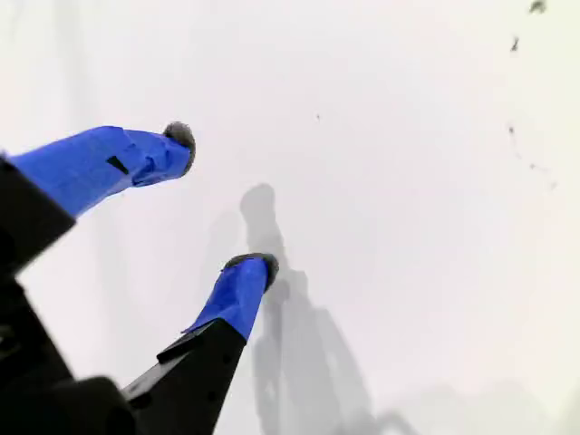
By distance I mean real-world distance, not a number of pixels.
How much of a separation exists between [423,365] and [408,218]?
4.4 cm

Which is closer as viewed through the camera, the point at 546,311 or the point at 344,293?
the point at 546,311

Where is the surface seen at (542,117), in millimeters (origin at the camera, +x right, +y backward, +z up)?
(64, -105, 26)

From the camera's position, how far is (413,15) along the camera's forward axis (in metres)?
0.135

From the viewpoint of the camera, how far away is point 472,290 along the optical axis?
11.5cm

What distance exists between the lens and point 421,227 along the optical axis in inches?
4.97

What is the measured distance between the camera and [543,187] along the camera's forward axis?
0.340 ft

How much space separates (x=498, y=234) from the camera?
0.110m

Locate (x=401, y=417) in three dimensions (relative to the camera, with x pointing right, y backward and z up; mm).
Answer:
(32, -124, -60)

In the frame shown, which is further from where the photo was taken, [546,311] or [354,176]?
[354,176]

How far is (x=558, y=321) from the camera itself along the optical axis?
102 millimetres

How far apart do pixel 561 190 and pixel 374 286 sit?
60mm

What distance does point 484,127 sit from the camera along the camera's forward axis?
11.6 cm

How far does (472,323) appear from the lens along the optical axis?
0.115 metres

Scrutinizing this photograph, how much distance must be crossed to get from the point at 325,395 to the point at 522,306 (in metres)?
0.073

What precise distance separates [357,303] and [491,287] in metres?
0.043

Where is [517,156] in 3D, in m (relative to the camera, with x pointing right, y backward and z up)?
(0.059, -0.108, 0.016)

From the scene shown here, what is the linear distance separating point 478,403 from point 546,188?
60 mm

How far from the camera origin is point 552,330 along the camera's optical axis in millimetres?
102

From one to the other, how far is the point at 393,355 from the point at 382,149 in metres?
0.067
